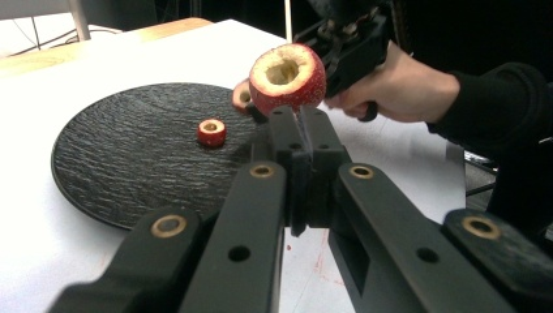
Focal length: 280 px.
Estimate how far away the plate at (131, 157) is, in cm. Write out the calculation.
Actual size ≈ 16.4 cm
Edges: (53, 170), (251, 139)
Size in pixels = sqrt((251 - 53)^2 + (170 - 139)^2) = 200 px
Depth = focal length * actual size / size in pixels = 280 * 16.4 / 200 = 23.0 cm
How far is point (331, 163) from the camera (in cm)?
9.0
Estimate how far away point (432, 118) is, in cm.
30.0
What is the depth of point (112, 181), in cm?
21.6
